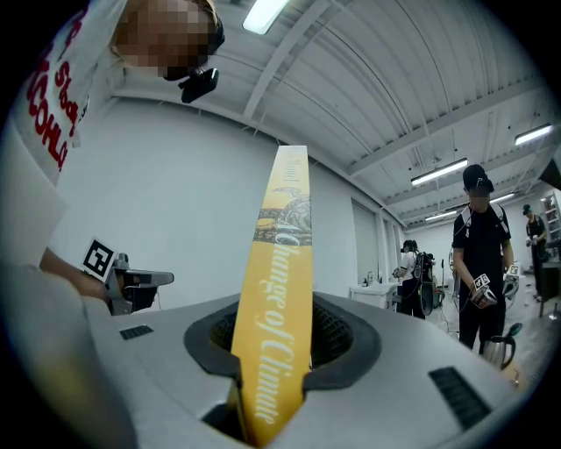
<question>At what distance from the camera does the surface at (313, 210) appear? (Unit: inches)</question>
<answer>71.3 in or so.</answer>
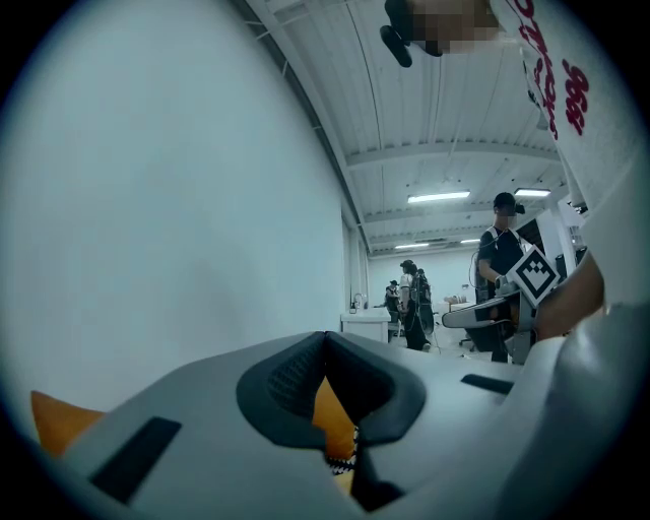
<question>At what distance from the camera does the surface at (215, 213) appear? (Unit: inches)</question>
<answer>16.7 in or so.</answer>
